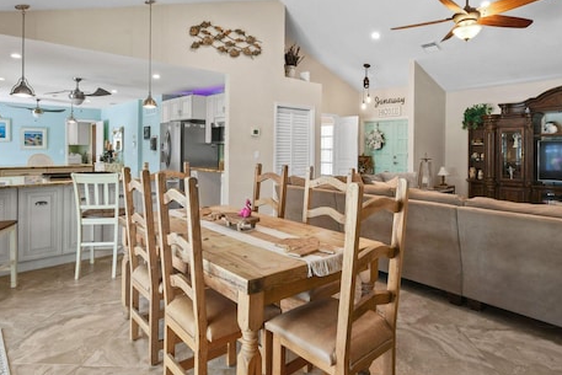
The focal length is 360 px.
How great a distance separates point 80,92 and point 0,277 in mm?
3110

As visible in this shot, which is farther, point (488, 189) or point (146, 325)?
point (488, 189)

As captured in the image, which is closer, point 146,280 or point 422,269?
point 146,280

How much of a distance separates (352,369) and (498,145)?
6.52 metres

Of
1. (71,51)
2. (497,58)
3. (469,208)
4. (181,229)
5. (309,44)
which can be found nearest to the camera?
(181,229)

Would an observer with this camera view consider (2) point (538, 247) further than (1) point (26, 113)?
No

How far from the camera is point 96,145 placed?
10506 millimetres

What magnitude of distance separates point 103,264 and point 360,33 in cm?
523

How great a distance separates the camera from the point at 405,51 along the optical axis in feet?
20.7

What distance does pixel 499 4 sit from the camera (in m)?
3.25

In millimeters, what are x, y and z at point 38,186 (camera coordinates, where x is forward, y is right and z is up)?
(3743, -2432, 27)

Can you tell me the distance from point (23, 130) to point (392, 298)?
1076cm

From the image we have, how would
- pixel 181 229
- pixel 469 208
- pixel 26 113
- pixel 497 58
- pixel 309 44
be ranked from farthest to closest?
pixel 26 113
pixel 309 44
pixel 497 58
pixel 469 208
pixel 181 229

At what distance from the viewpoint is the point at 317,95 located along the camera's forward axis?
6456mm

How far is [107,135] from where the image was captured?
10162 mm

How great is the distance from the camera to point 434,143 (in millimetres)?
7315

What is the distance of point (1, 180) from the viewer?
4.10 m

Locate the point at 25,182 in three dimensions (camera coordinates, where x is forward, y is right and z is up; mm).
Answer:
(3859, -2648, 66)

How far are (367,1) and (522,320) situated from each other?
4.53m

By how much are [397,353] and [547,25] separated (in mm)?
5086

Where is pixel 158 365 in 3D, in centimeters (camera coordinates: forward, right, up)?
(225, -72, -103)

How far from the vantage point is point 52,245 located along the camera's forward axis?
13.0 ft

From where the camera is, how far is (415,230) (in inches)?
123
